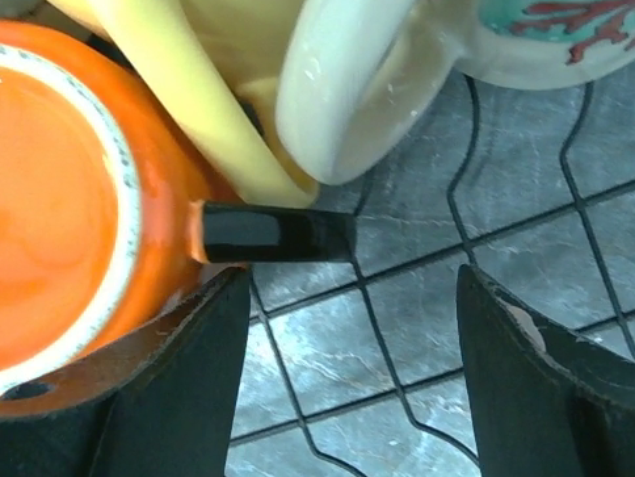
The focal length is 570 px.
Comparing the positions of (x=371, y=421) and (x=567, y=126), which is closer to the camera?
(x=567, y=126)

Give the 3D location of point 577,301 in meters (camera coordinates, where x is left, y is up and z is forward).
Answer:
(-0.089, -0.022, 0.189)

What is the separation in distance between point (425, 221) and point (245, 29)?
105 millimetres

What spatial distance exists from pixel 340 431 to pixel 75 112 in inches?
5.94

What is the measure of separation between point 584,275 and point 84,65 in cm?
16.2

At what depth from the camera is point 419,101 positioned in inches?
5.94

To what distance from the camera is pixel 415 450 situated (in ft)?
0.68

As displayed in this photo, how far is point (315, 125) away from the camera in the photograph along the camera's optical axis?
0.367ft

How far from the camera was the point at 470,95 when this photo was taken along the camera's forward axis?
0.19 metres

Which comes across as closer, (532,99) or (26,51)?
(26,51)

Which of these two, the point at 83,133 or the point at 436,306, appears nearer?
the point at 83,133

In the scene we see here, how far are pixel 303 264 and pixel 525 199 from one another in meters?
0.08

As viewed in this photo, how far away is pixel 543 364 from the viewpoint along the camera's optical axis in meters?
0.08

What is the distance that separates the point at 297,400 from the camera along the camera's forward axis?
8.53 inches

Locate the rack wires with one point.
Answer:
(564, 158)

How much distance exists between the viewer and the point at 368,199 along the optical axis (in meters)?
0.20

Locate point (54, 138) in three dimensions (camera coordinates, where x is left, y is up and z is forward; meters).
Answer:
(0.051, 0.019, 0.112)

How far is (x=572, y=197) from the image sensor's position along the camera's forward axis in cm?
18.7
